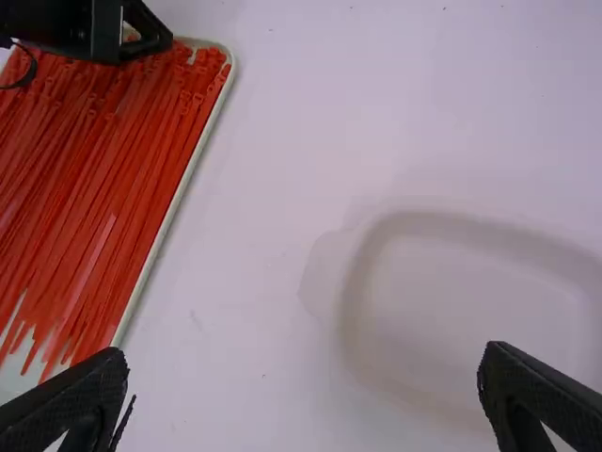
which way to nudge the arm for the pale shallow container located at column 451, row 302, left or right
right
What is the projected distance from the fingertips to the pale shallow container located at column 451, row 302 along the approach direction? I need it in centimetres. Just the number.
15.5
